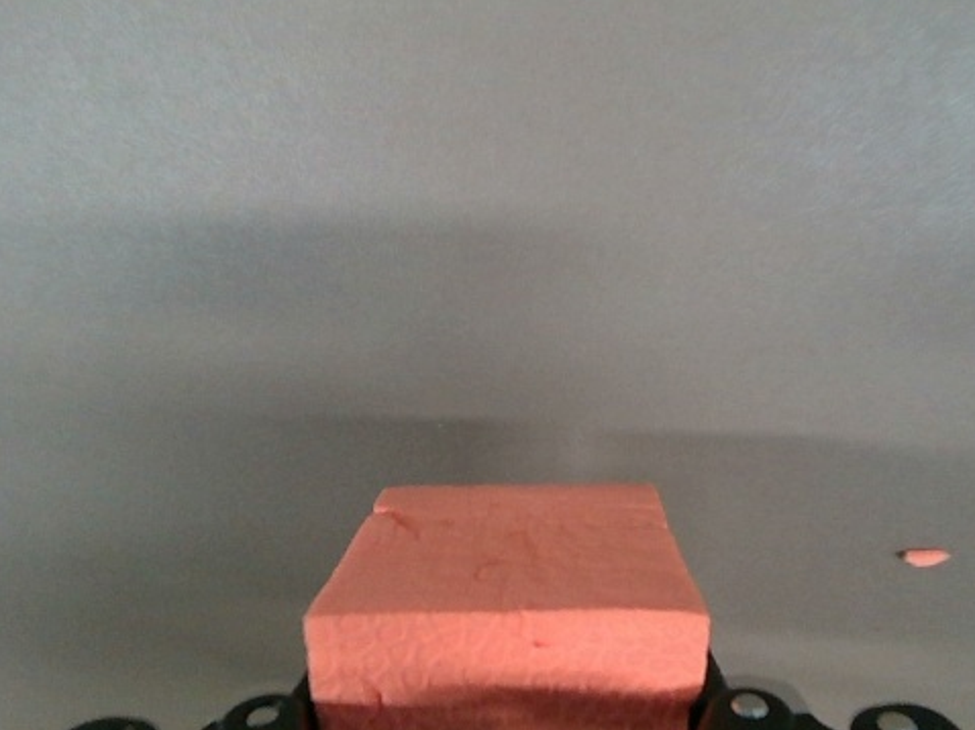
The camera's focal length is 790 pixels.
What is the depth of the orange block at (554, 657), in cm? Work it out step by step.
Real size ≈ 6.1 cm
Edge pixels: (309, 657), (704, 657)
Apparent size = 704 − 309 = 395 px
Distance = focal length × real size / apparent size = 790 × 6.1 / 395 = 12.2 cm
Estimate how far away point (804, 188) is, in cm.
23.1
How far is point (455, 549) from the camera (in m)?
0.147
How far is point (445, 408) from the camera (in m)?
0.255
